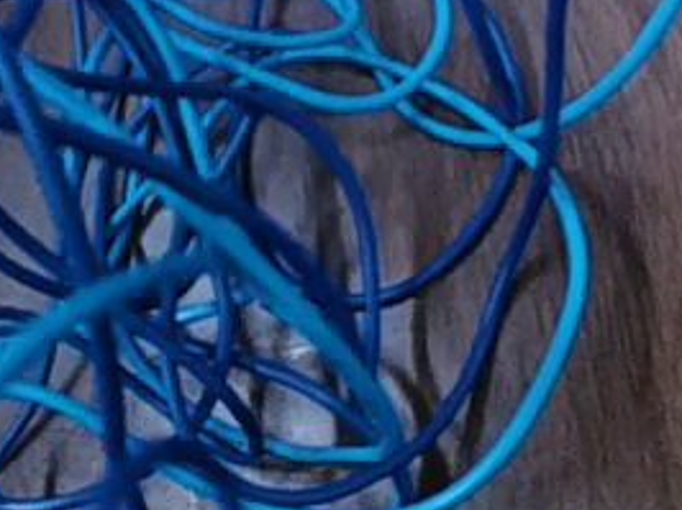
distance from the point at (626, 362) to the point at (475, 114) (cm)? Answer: The 3D distance between the point at (626, 362) and the point at (475, 114) comes to 3.6 cm.
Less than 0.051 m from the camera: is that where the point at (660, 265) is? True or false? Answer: False
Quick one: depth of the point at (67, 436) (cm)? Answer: In this image, the depth of the point at (67, 436) is roughly 12.2 cm.
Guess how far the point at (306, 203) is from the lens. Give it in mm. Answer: The z-distance from the camera to the point at (306, 203) is 120 mm.
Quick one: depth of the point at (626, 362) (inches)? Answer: The depth of the point at (626, 362) is 3.8 in.
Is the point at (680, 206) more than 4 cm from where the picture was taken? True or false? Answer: True
